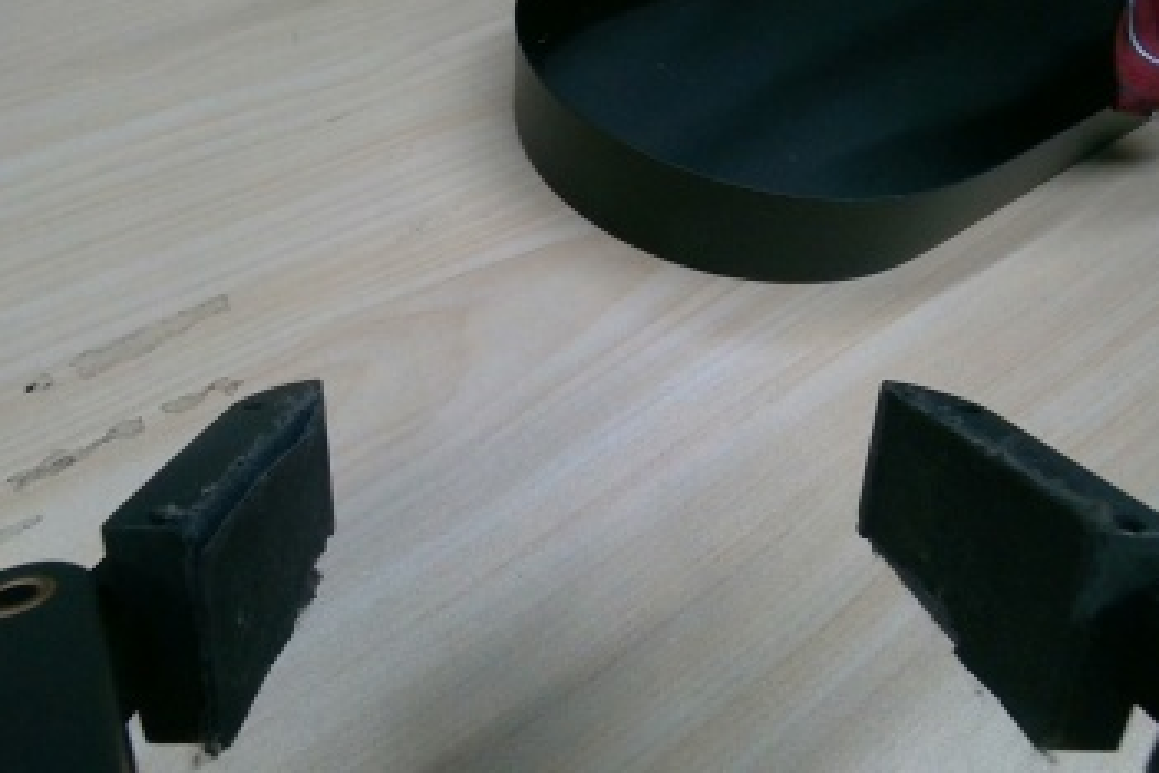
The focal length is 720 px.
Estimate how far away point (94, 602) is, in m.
0.060
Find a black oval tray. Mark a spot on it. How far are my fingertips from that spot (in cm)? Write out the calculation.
Where the fingertips would meet: at (596, 424), depth ≈ 11.4 cm
Black oval tray: at (780, 127), depth ≈ 23.5 cm
Forward = object depth - fingertip depth = 23.5 - 11.4 = 12.1 cm
Right of the fingertips ≈ 7.1 cm
Down from the fingertips ≈ -9.0 cm
Total distance = √(forward² + right² + down²) = √(12.1² + 7.1² + (-9.0)²) = 16.7 cm
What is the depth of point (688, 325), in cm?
19.3
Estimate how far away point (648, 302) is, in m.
0.197
